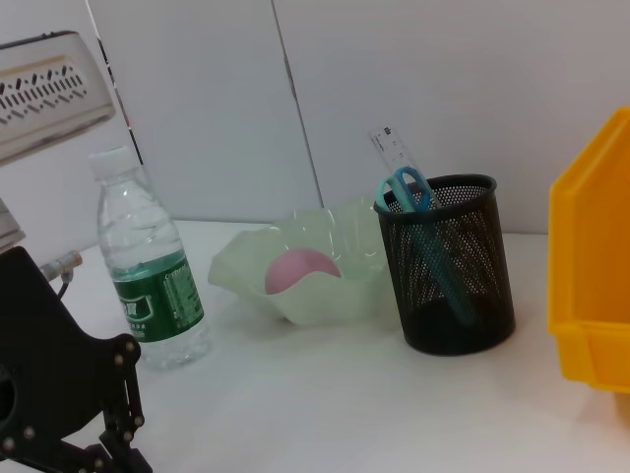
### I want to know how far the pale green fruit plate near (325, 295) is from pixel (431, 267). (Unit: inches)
Approx. 4 inches.

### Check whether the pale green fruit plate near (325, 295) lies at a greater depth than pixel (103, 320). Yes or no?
No.

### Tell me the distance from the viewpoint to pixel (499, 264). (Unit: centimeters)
Approx. 40 centimeters.

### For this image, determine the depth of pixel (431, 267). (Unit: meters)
Approx. 0.39 meters.

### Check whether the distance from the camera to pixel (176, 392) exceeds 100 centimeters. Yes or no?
No.

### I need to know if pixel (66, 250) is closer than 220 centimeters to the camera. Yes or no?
Yes.

